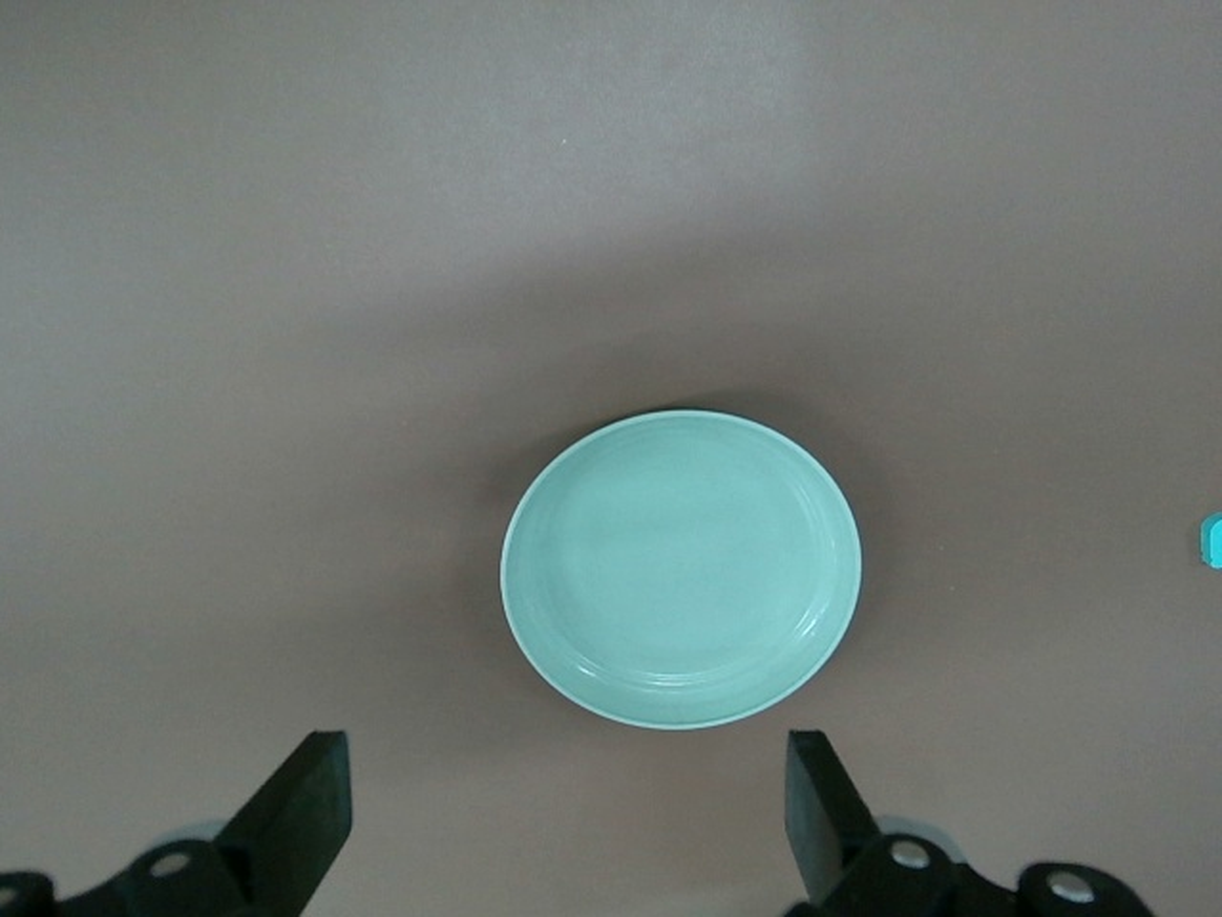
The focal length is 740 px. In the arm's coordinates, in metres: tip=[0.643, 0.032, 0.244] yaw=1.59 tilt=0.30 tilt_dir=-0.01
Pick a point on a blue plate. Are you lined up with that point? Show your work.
Blue plate: pixel (680, 562)
Going straight down, the gripper lands at: (599, 406)
Gap right in the image ≈ 0.044 m
Gap up in the image ≈ -0.092 m
Image right, in the arm's axes = (cos(yaw), sin(yaw)) = (cos(1.59), sin(1.59)) = (-0.019, 1.000)
Image up, in the arm's axes = (-sin(yaw), cos(yaw)) = (-1.000, -0.019)
Move = gap right * image right + gap up * image up = 0.044 * (-0.019, 1.000) + (-0.092) * (-1.000, -0.019) = (0.091, 0.046) m
Target = tip + move = (0.643, 0.032) + (0.091, 0.046) = (0.734, 0.078) m
Distance to move = sqrt(0.091^2 + 0.046^2) = 0.102 m
Lined up (within 0.02 m)? 0.102 >= 0.02, so no
